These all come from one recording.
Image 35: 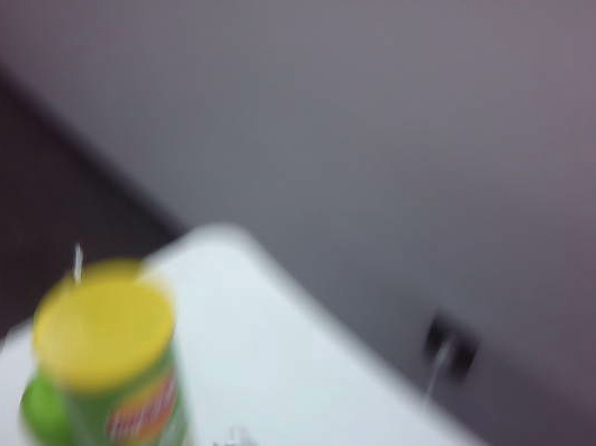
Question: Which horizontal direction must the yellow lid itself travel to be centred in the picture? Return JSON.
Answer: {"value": "right"}

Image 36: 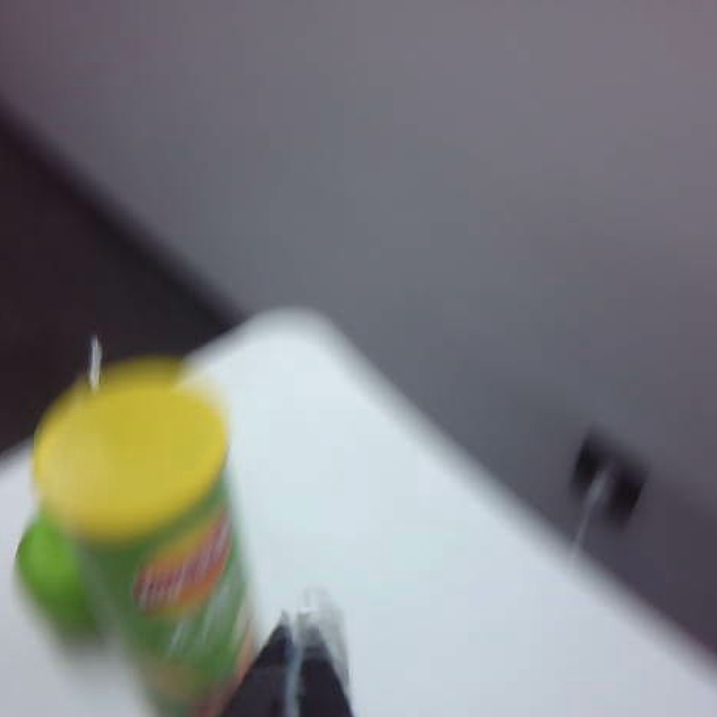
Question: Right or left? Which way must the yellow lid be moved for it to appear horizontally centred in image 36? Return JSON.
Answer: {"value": "right"}

